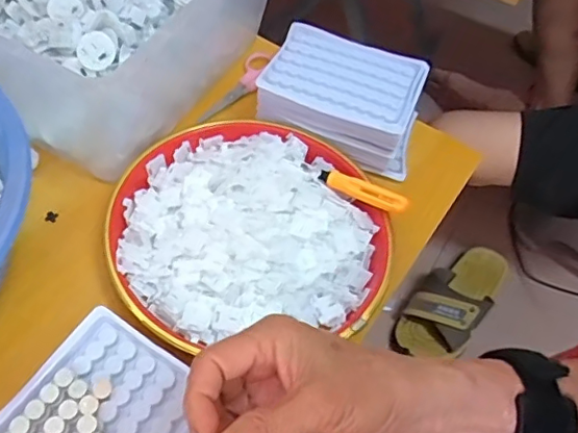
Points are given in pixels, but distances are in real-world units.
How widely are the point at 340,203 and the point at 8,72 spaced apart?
11.21 inches

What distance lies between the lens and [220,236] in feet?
1.437

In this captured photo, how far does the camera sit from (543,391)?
0.311 metres

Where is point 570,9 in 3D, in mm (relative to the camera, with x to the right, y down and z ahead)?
(480, -356, 1058)

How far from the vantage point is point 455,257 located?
1110 mm

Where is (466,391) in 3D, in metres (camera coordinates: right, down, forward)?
(0.085, 0.085, 0.295)

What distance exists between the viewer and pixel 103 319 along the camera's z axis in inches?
14.19

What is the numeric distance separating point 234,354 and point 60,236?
24.7 centimetres

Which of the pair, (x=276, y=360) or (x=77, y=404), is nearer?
(x=276, y=360)

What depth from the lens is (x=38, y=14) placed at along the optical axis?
0.526 meters

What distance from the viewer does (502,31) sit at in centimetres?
144.5

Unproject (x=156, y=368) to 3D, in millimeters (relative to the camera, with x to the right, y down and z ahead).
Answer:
(-81, 93, 350)

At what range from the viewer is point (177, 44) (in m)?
0.526

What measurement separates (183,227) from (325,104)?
6.41 inches

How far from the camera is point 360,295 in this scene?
1.483 feet

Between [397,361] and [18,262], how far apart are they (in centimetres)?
31.4

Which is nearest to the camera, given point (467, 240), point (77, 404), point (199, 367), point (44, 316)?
point (199, 367)

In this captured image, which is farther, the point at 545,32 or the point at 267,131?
the point at 545,32

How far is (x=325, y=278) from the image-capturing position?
1.470 ft

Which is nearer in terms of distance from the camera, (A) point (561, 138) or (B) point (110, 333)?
(B) point (110, 333)

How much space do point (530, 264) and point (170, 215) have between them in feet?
2.780

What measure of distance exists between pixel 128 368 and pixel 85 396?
30 millimetres

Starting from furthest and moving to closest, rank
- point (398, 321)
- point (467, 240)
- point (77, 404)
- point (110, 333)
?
point (467, 240) > point (398, 321) > point (110, 333) > point (77, 404)
